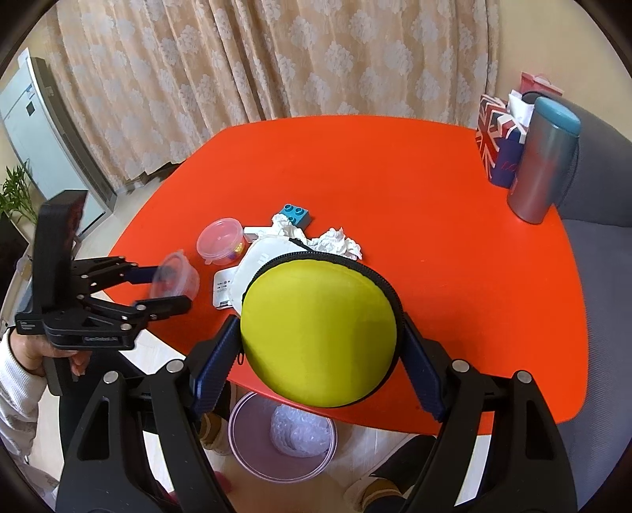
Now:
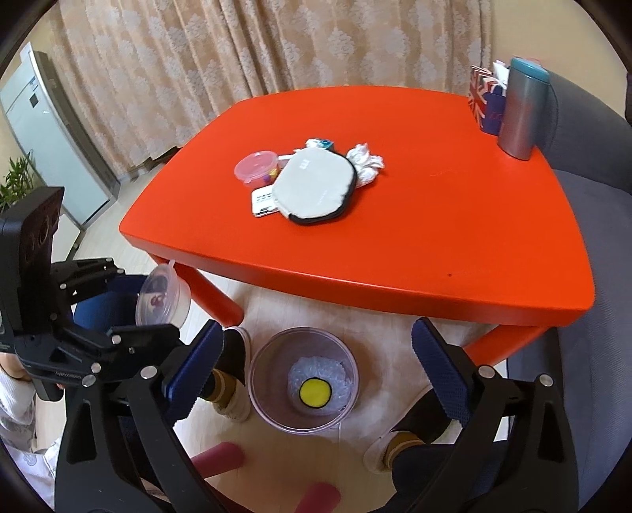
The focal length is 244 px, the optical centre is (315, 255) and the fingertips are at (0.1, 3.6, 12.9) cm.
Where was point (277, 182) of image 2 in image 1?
[238, 269]
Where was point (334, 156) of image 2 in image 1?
[298, 250]
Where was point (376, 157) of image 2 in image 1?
[354, 244]
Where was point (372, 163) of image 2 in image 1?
[349, 251]
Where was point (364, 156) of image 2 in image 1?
[339, 244]
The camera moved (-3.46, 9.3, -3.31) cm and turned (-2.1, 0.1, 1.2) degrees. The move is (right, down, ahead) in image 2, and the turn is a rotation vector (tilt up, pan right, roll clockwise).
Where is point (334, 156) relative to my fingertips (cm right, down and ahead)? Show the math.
Match in image 1: (298, 250)
Lens distortion: too large to triangulate
Depth by eye ~ 24.0 cm
Right of the camera ~ 2.0 cm
Down from the camera ~ -10.4 cm
From the fingertips = (right, down, depth) - fingertips = (2.0, -10.4, 24.0) - (0.1, 3.6, 12.9) = (1.9, -14.0, 11.1) cm
Between the fingers? no
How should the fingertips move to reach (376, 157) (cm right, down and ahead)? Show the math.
Match in image 1: (354, 244)
Lens distortion: too large to triangulate
Depth by eye ~ 25.6 cm
Right of the camera ~ 6.9 cm
Down from the camera ~ -11.2 cm
From the fingertips = (right, down, depth) - fingertips = (6.9, -11.2, 25.6) - (0.1, 3.6, 12.9) = (6.8, -14.8, 12.7) cm
Between the fingers? no
